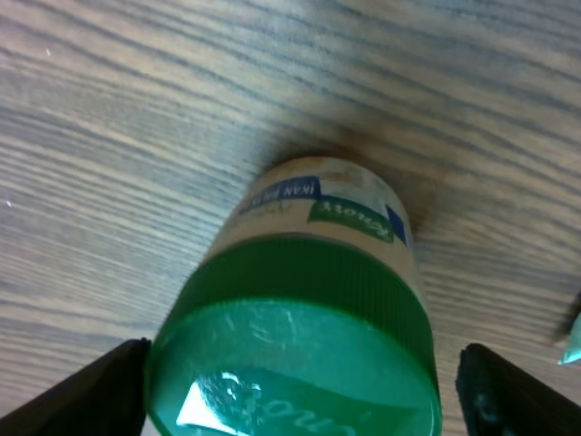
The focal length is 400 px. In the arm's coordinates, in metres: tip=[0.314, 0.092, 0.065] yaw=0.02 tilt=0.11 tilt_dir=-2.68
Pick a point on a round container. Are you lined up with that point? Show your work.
Round container: pixel (291, 358)
Where the gripper would land: (307, 362)
Offset right in the image ≈ -0.002 m
Offset up in the image ≈ 0.013 m
Image right, in the arm's axes = (cos(yaw), sin(yaw)) = (cos(0.02), sin(0.02)) = (1.000, 0.020)
Image up, in the arm's axes = (-sin(yaw), cos(yaw)) = (-0.020, 1.000)
Move = offset right × image right + offset up × image up = -0.002 × (1.000, 0.020) + 0.013 × (-0.020, 1.000) = (-0.002, 0.013) m
Goal = tip + move = (0.314, 0.092) + (-0.002, 0.013) = (0.312, 0.105) m
Length of the move = √((-0.002)² + 0.013²) = 0.013 m
Lined up (within 0.02 m)? 0.013 < 0.02, so yes
